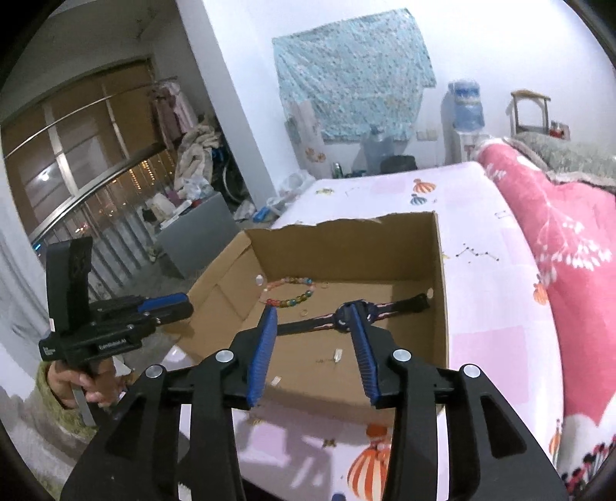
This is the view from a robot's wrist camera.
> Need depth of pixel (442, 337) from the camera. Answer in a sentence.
Its depth is about 14cm.
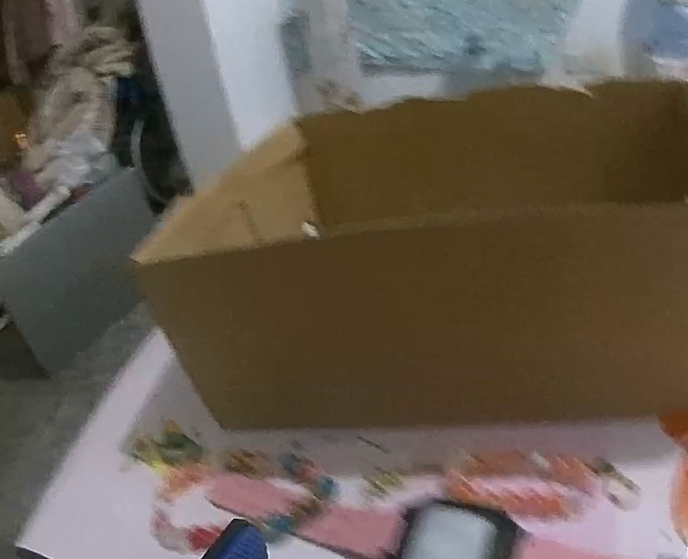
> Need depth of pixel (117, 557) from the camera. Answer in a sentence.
Its depth is about 24cm.
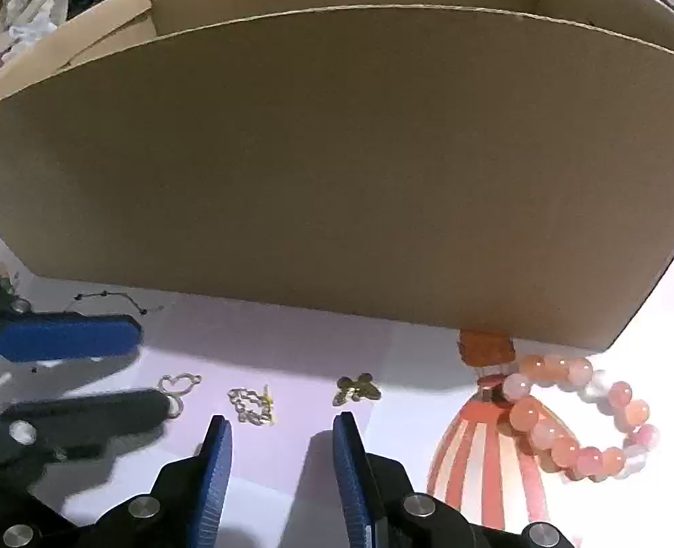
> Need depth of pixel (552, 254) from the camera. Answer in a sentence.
Its depth is about 10cm.
